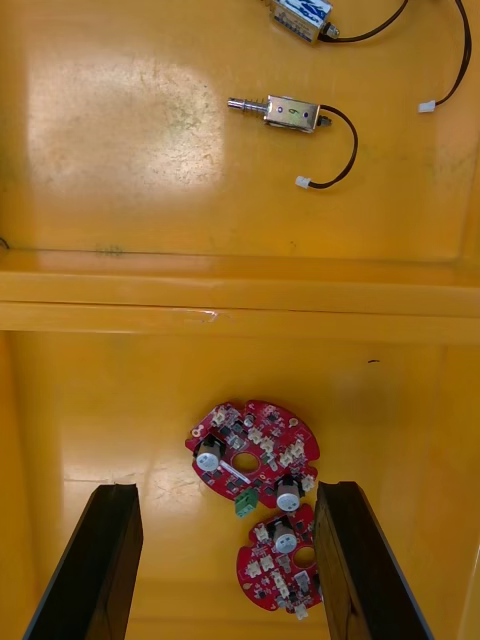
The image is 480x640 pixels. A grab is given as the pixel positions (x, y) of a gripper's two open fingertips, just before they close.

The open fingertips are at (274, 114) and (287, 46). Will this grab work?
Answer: No

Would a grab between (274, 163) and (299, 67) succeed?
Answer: Yes

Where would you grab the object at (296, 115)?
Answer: [[263, 145], [279, 80]]

